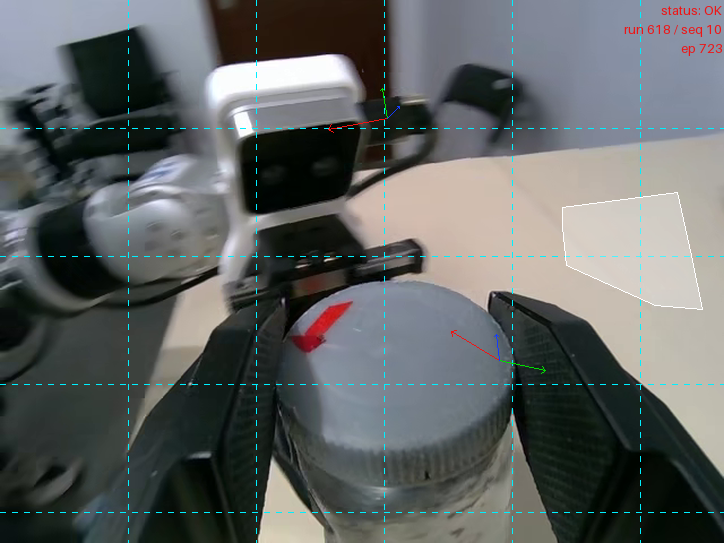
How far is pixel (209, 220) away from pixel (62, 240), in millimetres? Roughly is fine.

81

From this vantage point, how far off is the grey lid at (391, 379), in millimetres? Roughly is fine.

81

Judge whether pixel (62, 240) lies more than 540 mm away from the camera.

No.

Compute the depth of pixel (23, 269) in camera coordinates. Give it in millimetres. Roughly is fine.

234

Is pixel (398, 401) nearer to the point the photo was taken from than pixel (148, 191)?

Yes.

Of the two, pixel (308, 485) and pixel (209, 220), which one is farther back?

pixel (209, 220)

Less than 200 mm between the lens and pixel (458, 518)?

Yes.

